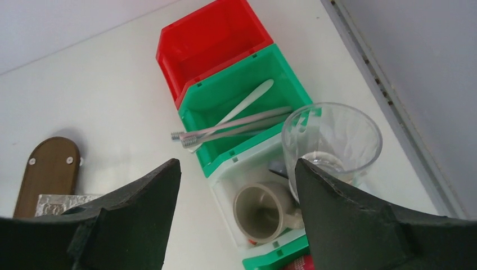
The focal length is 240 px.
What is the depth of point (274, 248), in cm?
27.5
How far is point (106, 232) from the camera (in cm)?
6.6
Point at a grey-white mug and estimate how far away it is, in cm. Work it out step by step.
Pixel: (267, 213)
Opposite edges: (236, 222), (293, 198)
Size in pixels = √((293 − 236)² + (222 − 198)²) = 62 px
True size ≈ 7.3 cm
Distance = focal length × true size / size in pixels = 240 × 7.3 / 62 = 28.3 cm
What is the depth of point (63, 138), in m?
0.422
